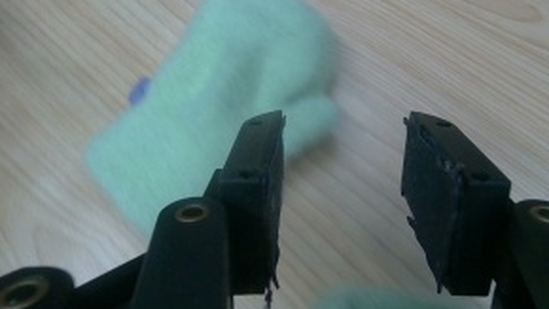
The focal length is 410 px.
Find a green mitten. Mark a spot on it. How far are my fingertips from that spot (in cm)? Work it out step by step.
Where the fingertips would meet: at (336, 152), depth ≈ 11.2 cm
Green mitten: at (247, 67), depth ≈ 16.7 cm
Forward = object depth - fingertip depth = 16.7 - 11.2 = 5.5 cm
Right of the fingertips ≈ -3.2 cm
Down from the fingertips ≈ -3.1 cm
Distance = sqrt(forward^2 + right^2 + down^2) = sqrt(5.5^2 + (-3.2)^2 + (-3.1)^2) = 7.1 cm
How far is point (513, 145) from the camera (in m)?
0.17
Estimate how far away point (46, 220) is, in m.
0.17
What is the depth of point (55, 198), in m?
0.17
